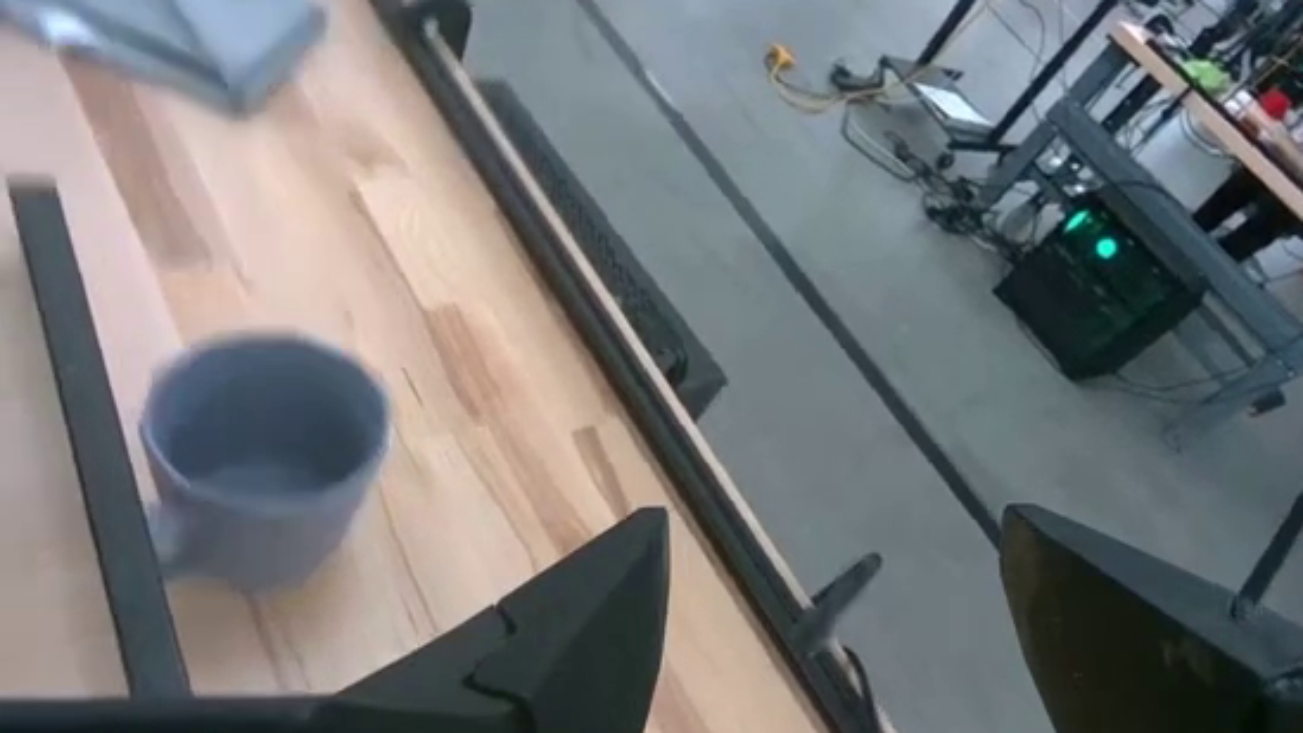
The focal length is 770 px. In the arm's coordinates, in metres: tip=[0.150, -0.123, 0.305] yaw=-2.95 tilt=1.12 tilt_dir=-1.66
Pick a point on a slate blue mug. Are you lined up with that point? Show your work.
Slate blue mug: at (267, 416)
Spot straight below the gripper: below the image
Offset right in the image ~ -0.119 m
Offset up in the image ~ 0.166 m
Image right, in the arm's axes = (cos(yaw), sin(yaw)) = (cos(-2.95), sin(-2.95)) = (-0.982, -0.190)
Image up, in the arm's axes = (-sin(yaw), cos(yaw)) = (0.190, -0.982)
Move = offset right * image right + offset up * image up = -0.119 * (-0.982, -0.190) + 0.166 * (0.190, -0.982) = (0.148, -0.140) m
Goal = tip + move = (0.150, -0.123) + (0.148, -0.140) = (0.298, -0.263) m
Distance to move = sqrt(0.148**2 + (-0.140)**2) = 0.204 m
Lined up (within 0.02 m)? 0.204 >= 0.02, so no
